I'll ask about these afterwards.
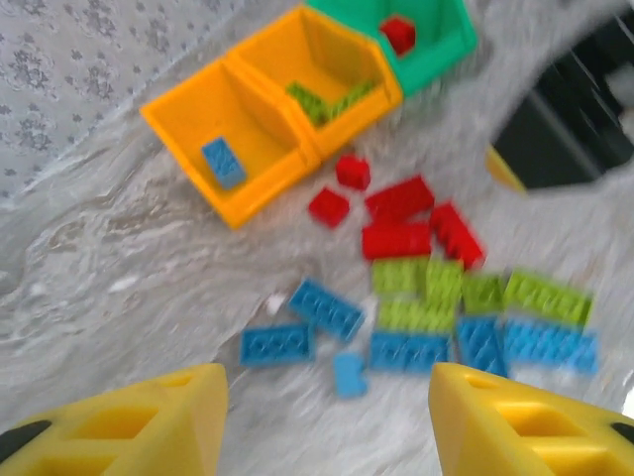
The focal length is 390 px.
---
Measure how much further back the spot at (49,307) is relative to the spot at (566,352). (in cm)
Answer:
13.4 cm
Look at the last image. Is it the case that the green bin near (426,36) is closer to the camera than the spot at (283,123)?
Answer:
no
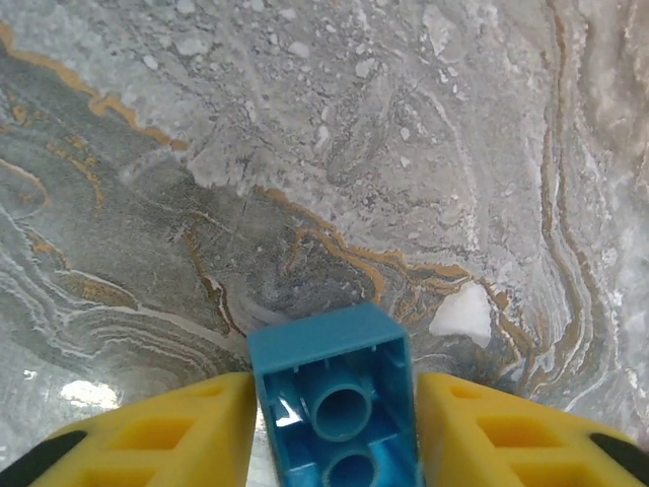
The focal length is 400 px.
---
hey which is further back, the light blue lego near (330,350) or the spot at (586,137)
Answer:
the spot at (586,137)
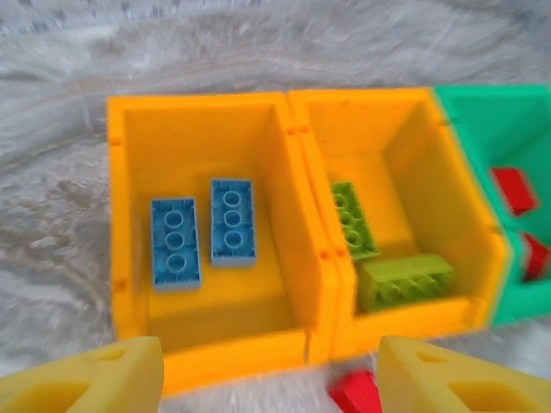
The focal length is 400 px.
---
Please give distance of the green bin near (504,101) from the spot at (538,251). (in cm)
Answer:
12.8 cm
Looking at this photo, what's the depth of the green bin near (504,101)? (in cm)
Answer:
33.9 cm
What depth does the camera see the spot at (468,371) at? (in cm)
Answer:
7.2 cm
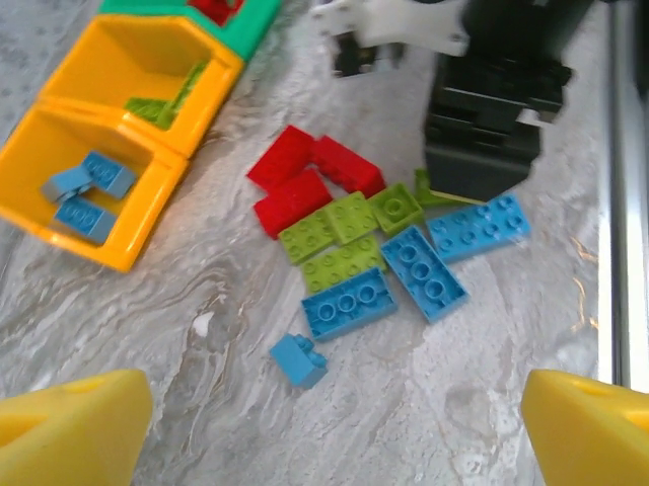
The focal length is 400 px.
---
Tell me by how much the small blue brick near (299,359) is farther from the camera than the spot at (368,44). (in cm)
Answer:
6.5 cm
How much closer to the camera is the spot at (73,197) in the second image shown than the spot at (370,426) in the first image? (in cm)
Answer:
22.9 cm
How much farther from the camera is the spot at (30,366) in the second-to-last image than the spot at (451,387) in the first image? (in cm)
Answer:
16.5 cm
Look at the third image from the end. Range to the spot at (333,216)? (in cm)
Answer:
9.7 cm
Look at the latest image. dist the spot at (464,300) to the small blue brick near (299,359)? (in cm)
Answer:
11.8 cm
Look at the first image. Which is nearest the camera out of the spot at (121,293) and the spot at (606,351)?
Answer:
the spot at (606,351)
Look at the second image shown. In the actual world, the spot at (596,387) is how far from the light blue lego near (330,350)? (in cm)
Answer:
10.9 cm
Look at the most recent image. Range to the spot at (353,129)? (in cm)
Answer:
36.8 cm
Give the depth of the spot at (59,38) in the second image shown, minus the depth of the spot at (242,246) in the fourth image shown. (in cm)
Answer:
-28.1 cm
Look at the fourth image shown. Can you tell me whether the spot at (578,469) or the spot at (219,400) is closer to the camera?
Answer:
the spot at (578,469)
